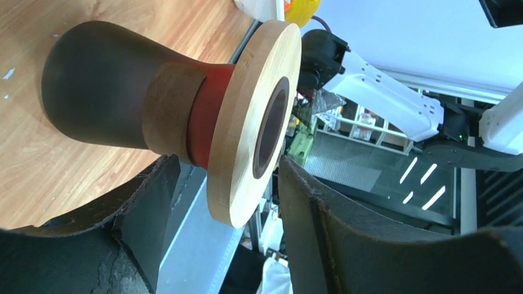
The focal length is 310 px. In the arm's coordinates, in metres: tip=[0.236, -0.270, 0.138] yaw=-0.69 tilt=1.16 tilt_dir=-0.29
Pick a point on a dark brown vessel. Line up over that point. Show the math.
Dark brown vessel: pixel (97, 93)
Spot straight below the gripper: (224, 160)
Offset right in the image ~ 0.015 m (measured in the arm's xy plane; from this camera angle, the point appears left of the landing spot)
Offset up in the image ~ 0.010 m
Image right, in the arm's axes = (cos(yaw), sin(yaw)) = (cos(-0.69), sin(-0.69)) = (0.771, -0.637)
Image up, in the arm's axes = (-sin(yaw), cos(yaw)) = (0.637, 0.771)
Move = offset right * image right + offset up * image up = 0.015 * (0.771, -0.637) + 0.010 * (0.637, 0.771) = (0.018, -0.002) m
Goal = tip + move = (0.236, -0.270) + (0.018, -0.002) = (0.254, -0.272) m
Length of the move = sqrt(0.018**2 + (-0.002)**2) = 0.018 m
Lined up before the move (within 0.02 m)? 0.018 < 0.02, so yes
